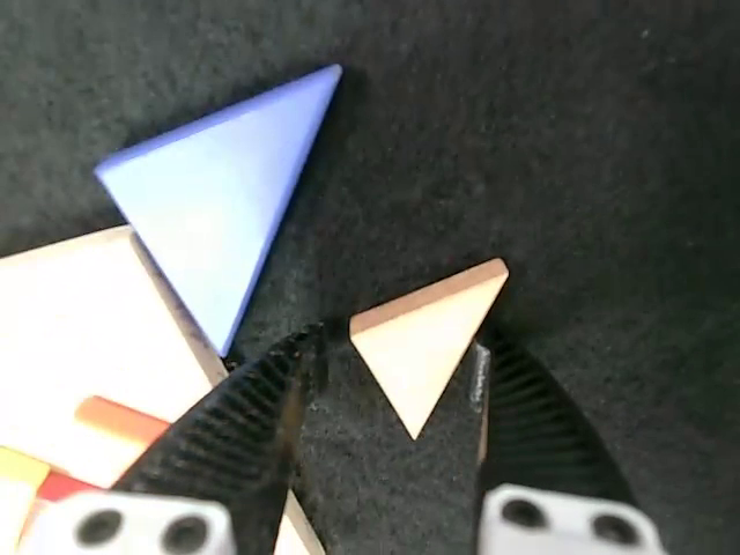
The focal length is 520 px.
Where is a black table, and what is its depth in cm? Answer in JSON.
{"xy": [600, 139], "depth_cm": 9.9}
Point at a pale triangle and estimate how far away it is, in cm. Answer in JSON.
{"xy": [422, 340], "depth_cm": 11.6}
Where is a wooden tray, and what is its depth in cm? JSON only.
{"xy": [68, 312], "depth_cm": 12.0}
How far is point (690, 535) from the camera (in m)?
0.159
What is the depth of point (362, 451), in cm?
14.5
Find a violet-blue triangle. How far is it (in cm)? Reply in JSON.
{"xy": [221, 191], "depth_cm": 9.8}
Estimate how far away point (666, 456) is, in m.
0.141
